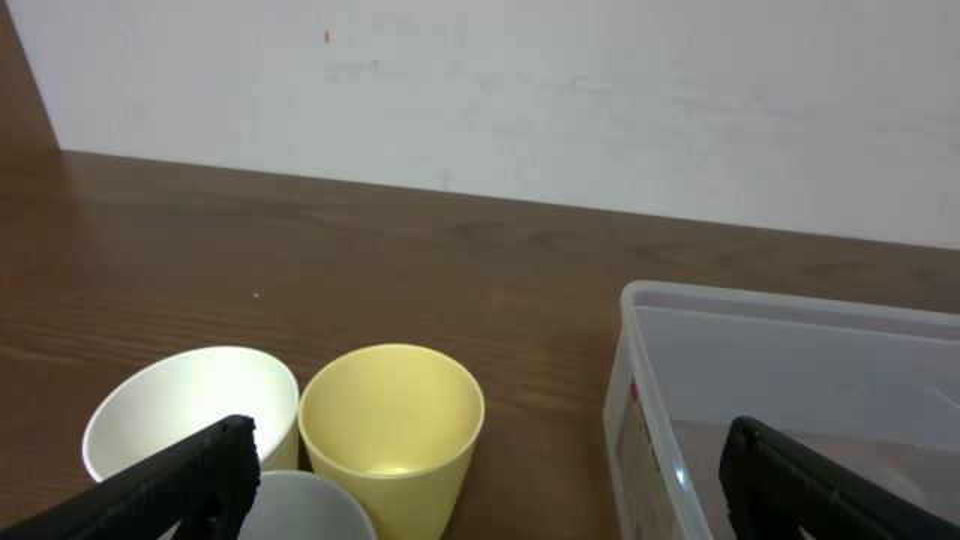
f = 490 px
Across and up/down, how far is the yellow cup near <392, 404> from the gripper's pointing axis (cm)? Left by 4.7 centimetres, down by 10.0 centimetres.
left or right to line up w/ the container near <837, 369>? Right.
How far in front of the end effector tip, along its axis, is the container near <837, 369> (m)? 0.182 metres.
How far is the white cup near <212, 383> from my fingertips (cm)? 18.7 centimetres.
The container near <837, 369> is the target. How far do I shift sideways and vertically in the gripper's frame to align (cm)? Right by 22.7 centimetres, down by 11.9 centimetres.
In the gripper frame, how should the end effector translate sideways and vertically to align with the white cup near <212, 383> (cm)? Left by 12.9 centimetres, down by 7.5 centimetres.
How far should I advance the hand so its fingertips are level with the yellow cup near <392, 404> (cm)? 12.8 centimetres.
